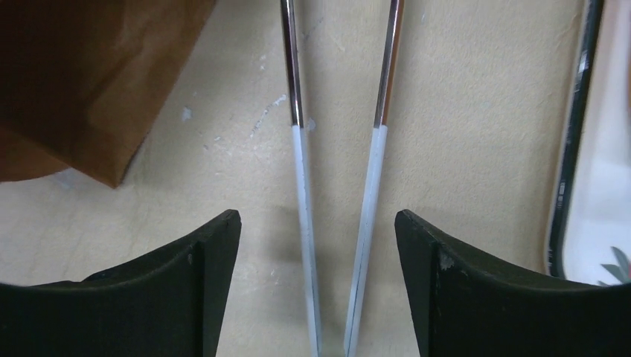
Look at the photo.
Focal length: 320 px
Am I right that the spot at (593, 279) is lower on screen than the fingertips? Yes.
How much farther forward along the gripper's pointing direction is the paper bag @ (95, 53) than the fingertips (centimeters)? Approx. 8.4 centimetres.
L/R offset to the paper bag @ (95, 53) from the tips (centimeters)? About 12.3 centimetres to the left.
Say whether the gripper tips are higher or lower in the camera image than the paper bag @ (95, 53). In the camera image, the gripper tips appear lower than the paper bag @ (95, 53).
